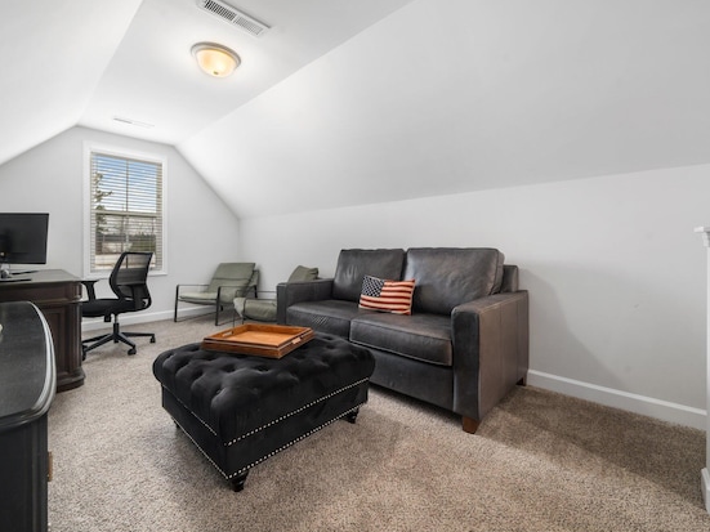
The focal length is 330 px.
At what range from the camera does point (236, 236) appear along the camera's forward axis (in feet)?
18.4

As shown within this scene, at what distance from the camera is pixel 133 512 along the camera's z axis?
53.6 inches

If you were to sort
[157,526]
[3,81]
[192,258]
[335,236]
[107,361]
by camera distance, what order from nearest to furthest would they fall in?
[157,526] < [3,81] < [107,361] < [335,236] < [192,258]

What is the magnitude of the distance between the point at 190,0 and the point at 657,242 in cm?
321

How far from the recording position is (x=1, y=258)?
2.76 metres

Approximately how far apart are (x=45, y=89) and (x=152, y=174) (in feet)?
7.40

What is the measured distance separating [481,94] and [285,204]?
2985 millimetres

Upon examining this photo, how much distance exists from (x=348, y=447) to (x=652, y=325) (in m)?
1.99

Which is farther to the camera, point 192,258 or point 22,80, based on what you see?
point 192,258

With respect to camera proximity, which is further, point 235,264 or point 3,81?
point 235,264

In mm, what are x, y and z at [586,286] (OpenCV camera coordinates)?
(1610, 137, 2273)

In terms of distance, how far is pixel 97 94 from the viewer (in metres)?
3.16

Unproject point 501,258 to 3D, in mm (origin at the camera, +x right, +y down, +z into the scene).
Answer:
(1139, -66, 2539)

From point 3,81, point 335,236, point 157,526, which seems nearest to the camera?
point 157,526

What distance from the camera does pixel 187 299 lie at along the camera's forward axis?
446 cm

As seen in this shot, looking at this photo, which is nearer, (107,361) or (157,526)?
(157,526)

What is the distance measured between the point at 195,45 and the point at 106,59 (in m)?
0.79

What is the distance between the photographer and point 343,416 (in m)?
1.98

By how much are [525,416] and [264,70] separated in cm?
317

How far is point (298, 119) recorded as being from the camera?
3120 millimetres

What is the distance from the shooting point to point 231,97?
317 centimetres

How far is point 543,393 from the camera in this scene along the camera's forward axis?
2403 millimetres

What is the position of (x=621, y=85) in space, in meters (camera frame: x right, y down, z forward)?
(1.48, -1.00, 1.76)
